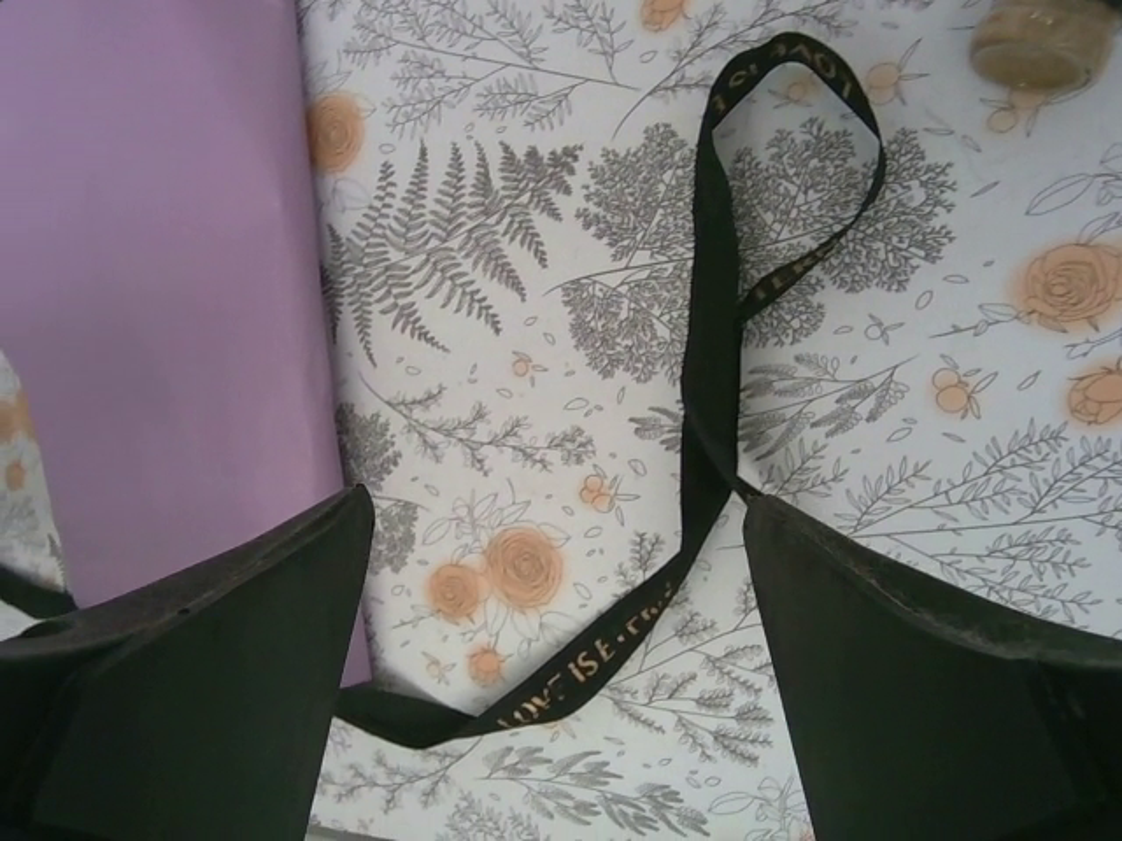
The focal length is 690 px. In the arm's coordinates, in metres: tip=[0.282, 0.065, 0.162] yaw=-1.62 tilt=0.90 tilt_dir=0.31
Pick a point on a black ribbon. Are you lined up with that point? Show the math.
Black ribbon: pixel (414, 722)
Where the gripper would land, going straight down: (702, 452)
Offset right in the picture ≈ -0.145 m
Offset up in the picture ≈ -0.144 m
Picture right, in the arm's axes = (cos(yaw), sin(yaw)) = (cos(-1.62), sin(-1.62)) = (-0.049, -0.999)
Picture up, in the arm's axes = (-sin(yaw), cos(yaw)) = (0.999, -0.049)
Move = offset right · picture right + offset up · picture up = -0.145 · (-0.049, -0.999) + (-0.144) · (0.999, -0.049) = (-0.137, 0.152) m
New position = tip + move = (0.282, 0.065) + (-0.137, 0.152) = (0.145, 0.217) m
Distance to move = √((-0.137)² + 0.152²) = 0.205 m
Lined up (within 0.02 m)? 0.205 ≥ 0.02, so no
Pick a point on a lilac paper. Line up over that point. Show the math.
Lilac paper: pixel (165, 340)
Where the gripper would land, going straight down: (702, 452)
Offset right in the picture ≈ -0.273 m
Offset up in the picture ≈ 0.049 m
Picture right, in the arm's axes = (cos(yaw), sin(yaw)) = (cos(-1.62), sin(-1.62)) = (-0.049, -0.999)
Picture up, in the arm's axes = (-sin(yaw), cos(yaw)) = (0.999, -0.049)
Move = offset right · picture right + offset up · picture up = -0.273 · (-0.049, -0.999) + 0.049 · (0.999, -0.049) = (0.062, 0.270) m
New position = tip + move = (0.282, 0.065) + (0.062, 0.270) = (0.344, 0.335) m
Distance to move = √(0.062² + 0.270²) = 0.277 m
Lined up already (within 0.02 m)? 0.277 ≥ 0.02, so no
